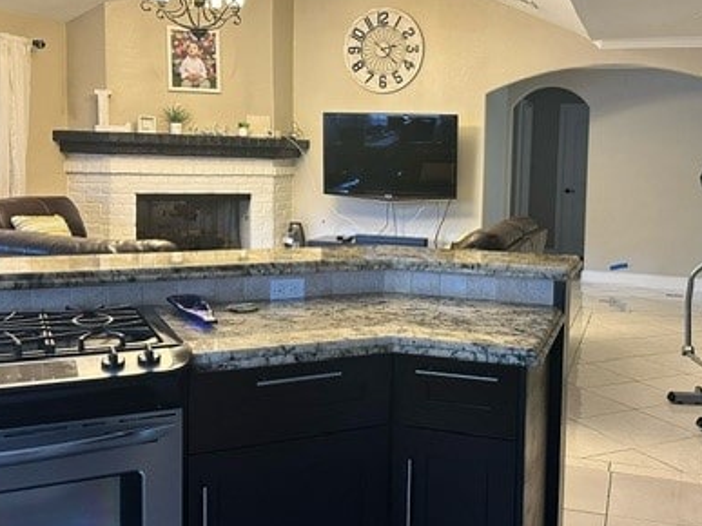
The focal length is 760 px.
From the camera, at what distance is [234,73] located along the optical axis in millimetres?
7528

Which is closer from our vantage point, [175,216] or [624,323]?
[624,323]

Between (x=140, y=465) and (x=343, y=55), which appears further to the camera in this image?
(x=343, y=55)

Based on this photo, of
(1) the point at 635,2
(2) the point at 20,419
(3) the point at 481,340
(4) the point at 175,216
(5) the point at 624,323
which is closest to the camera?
(2) the point at 20,419

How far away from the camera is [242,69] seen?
7515mm

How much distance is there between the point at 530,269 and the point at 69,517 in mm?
1445

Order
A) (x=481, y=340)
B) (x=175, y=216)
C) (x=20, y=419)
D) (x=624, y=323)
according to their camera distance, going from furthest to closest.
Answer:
(x=175, y=216) → (x=624, y=323) → (x=481, y=340) → (x=20, y=419)

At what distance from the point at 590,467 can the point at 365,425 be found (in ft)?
6.08

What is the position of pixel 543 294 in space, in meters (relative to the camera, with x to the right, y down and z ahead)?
(0.63, 0.10, 2.43)

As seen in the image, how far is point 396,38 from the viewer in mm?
7444

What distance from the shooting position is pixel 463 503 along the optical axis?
6.64ft

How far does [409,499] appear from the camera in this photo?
208 centimetres

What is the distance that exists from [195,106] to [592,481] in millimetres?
5495

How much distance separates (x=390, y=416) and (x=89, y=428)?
2.48ft

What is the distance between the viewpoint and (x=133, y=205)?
7.21m

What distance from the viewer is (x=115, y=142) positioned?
7.00 m

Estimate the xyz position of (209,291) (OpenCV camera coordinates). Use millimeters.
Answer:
(-451, 87, 2507)

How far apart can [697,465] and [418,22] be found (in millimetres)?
5161

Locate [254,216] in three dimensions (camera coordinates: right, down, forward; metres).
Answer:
(-0.95, -0.47, 7.67)

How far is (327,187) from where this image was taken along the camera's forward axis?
24.7ft

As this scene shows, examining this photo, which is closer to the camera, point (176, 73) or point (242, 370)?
point (242, 370)

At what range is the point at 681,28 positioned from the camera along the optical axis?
5.69 m

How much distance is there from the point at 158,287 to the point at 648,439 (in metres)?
2.64
